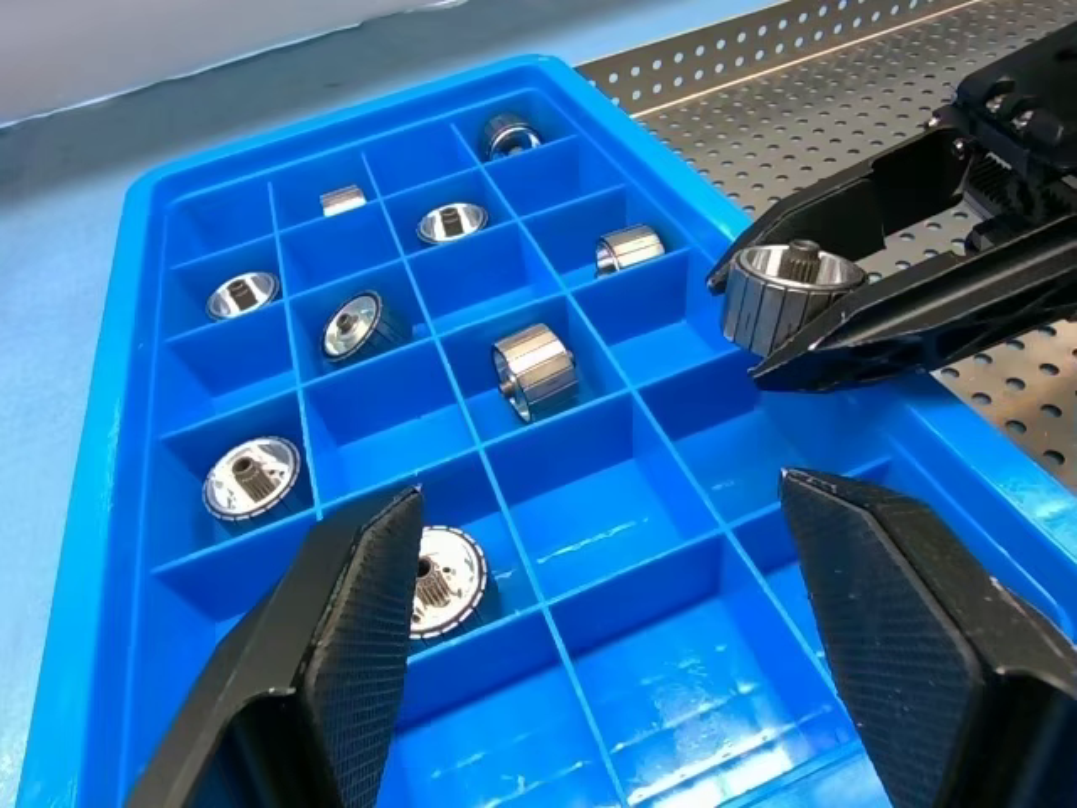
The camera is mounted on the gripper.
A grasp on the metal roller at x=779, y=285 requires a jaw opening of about 0.03 m.
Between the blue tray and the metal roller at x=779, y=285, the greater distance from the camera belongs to the blue tray.
